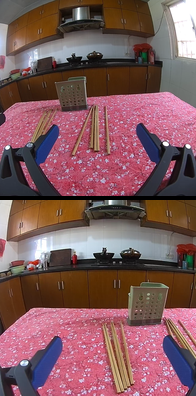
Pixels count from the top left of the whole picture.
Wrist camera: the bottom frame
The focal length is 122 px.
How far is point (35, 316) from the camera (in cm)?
45.5
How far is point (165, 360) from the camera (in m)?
0.256
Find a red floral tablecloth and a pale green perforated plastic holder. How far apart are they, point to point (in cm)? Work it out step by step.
Red floral tablecloth: at (67, 332), depth ≈ 36.3 cm
Pale green perforated plastic holder: at (146, 304), depth ≈ 39.5 cm
Difference in the image plane ≈ 27.7 cm
Depth difference = 39.5 - 36.3 = 3.2 cm
Distance = sqrt(difference in the image plane^2 + depth difference^2) = sqrt(27.7^2 + 3.2^2) = 27.9 cm
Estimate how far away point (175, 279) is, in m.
1.532
